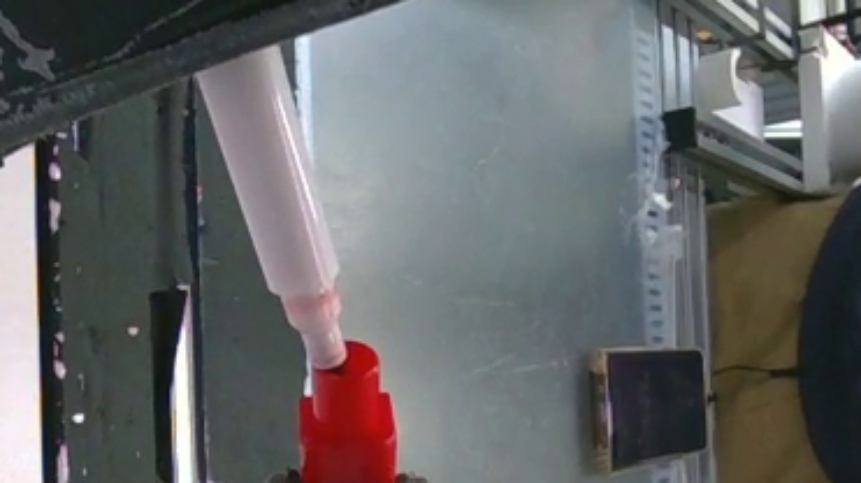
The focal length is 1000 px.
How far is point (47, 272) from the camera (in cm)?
33.2
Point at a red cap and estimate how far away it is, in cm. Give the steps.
Location: (346, 423)
Edges: (302, 455), (395, 455)
Size in the image = 395 − 302 = 93 px
Actual size ≈ 1.2 cm
Depth = focal length × actual size ÷ size in the image = 1000 × 1.2 ÷ 93 = 12.9 cm
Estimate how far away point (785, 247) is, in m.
0.876
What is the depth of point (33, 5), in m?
0.093
